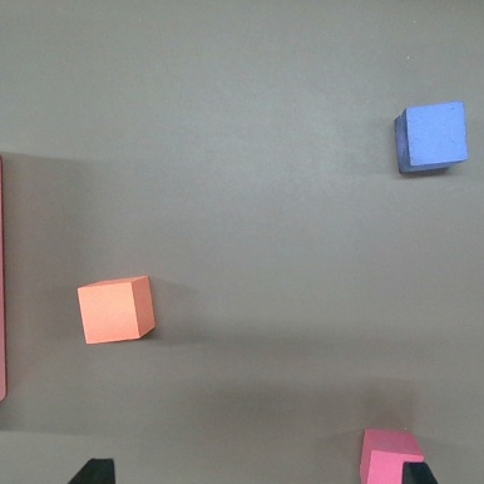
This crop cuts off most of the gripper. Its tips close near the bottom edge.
(1) Does the block seen at (x=118, y=305) lie on the left-hand or right-hand side of the gripper? Tell me briefly.
Solution: Hmm, left.
(2) Tell me whether the jaws would still fall short of the block seen at (x=118, y=305) once pushed 24 cm along their axis. Answer yes or no.
Solution: Yes.
